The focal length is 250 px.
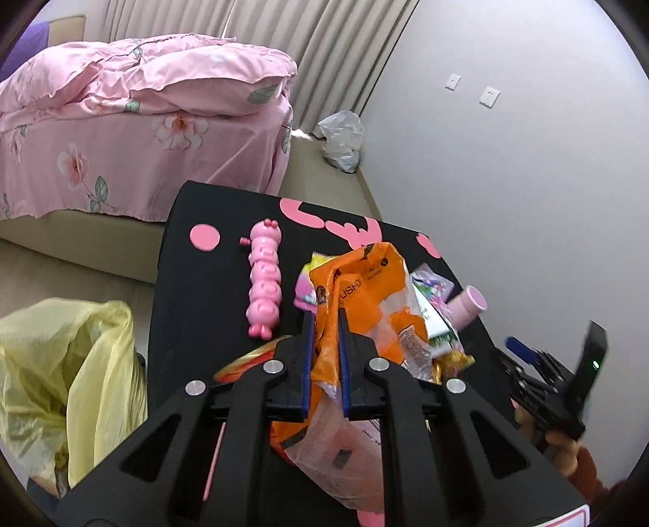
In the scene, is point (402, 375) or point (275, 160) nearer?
point (402, 375)

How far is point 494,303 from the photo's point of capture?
665mm

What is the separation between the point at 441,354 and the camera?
0.244 meters

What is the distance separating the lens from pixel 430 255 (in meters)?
0.518

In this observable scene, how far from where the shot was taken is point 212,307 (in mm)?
224

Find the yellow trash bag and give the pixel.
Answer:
(69, 365)

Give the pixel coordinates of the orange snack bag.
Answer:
(365, 300)

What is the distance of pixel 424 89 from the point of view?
3.660ft

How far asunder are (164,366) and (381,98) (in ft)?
6.875

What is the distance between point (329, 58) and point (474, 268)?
1.941 meters

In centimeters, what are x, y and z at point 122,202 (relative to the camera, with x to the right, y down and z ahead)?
(-46.1, -13.2, 43.0)

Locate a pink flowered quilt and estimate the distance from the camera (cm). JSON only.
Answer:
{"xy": [154, 81], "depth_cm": 27.8}

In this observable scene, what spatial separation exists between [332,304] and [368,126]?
2.030 meters

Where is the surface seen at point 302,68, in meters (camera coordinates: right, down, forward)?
(-0.158, -1.571, 1.615)

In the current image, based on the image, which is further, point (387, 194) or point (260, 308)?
point (387, 194)

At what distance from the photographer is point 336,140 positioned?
5.296ft

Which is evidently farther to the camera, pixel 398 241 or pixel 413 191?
pixel 413 191

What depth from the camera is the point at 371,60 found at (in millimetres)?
1588

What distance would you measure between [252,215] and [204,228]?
78 mm

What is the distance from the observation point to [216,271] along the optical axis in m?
0.255
